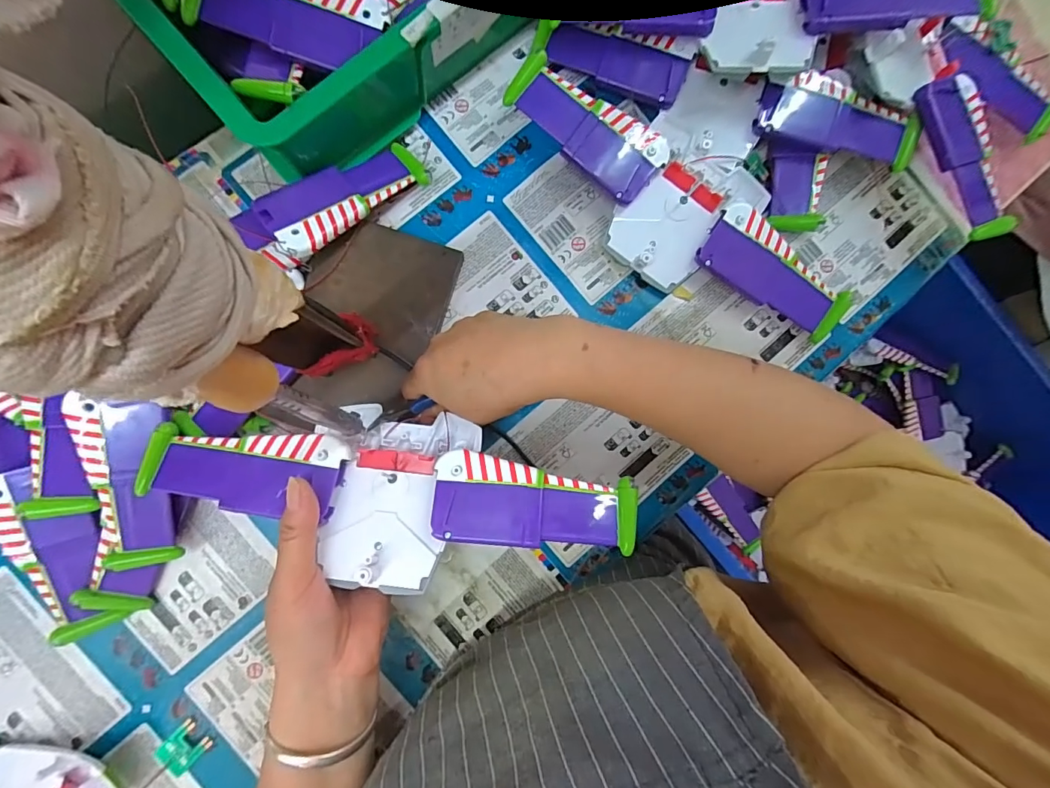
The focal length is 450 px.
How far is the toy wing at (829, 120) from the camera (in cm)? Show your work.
Endpoints: (764, 100), (915, 148)
Real span: about 12.0 cm
Span in pixels = sqrt((915 - 764)^2 + (148 - 100)^2) = 158 px
Depth = focal length * real span / span in pixels = 450 * 12.0 / 158 = 34.2 cm
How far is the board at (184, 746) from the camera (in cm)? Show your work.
Endpoints: (156, 761), (196, 721)
Real span: about 3.9 cm
Span in pixels = sqrt((196 - 156)^2 + (761 - 721)^2) = 57 px
Depth = focal length * real span / span in pixels = 450 * 3.9 / 57 = 30.8 cm
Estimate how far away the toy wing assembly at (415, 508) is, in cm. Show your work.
Endpoints: (138, 467), (637, 533)
Real span: about 31.4 cm
Span in pixels = sqrt((637 - 138)^2 + (533 - 467)^2) = 503 px
Depth = focal length * real span / span in pixels = 450 * 31.4 / 503 = 28.1 cm
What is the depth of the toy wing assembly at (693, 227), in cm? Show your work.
Endpoints: (504, 94), (824, 338)
Real span: about 30.2 cm
Span in pixels = sqrt((824 - 504)^2 + (338 - 94)^2) = 402 px
Depth = focal length * real span / span in pixels = 450 * 30.2 / 402 = 33.8 cm
